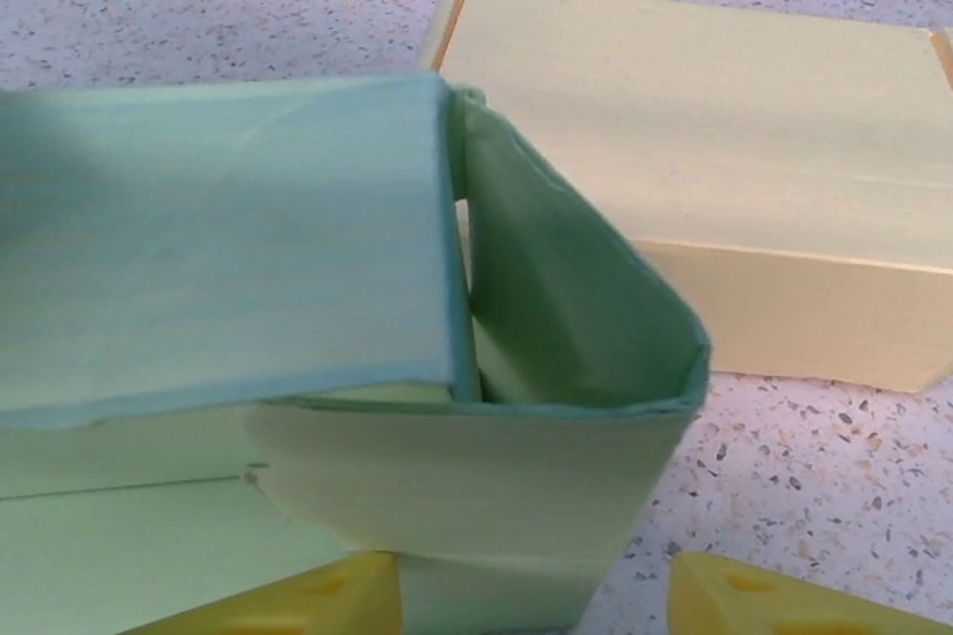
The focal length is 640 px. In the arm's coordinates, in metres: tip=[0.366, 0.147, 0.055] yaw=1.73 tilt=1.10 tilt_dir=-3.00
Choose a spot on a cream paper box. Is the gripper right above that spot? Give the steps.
Cream paper box: pixel (812, 171)
Spot straight below the gripper: (533, 585)
Error right in the picture ≈ 0.066 m
Error up in the picture ≈ 0.096 m
Picture right, in the arm's axes = (cos(yaw), sin(yaw)) = (cos(1.73), sin(1.73)) = (-0.159, 0.987)
Picture up, in the arm's axes = (-sin(yaw), cos(yaw)) = (-0.987, -0.159)
Move = error right × picture right + error up × picture up = 0.066 × (-0.159, 0.987) + 0.096 × (-0.987, -0.159) = (-0.105, 0.050) m
Target = tip + move = (0.366, 0.147) + (-0.105, 0.050) = (0.261, 0.197) m
Distance to move = √((-0.105)² + 0.050²) = 0.116 m
Lined up (within 0.02 m)? 0.116 ≥ 0.02, so no
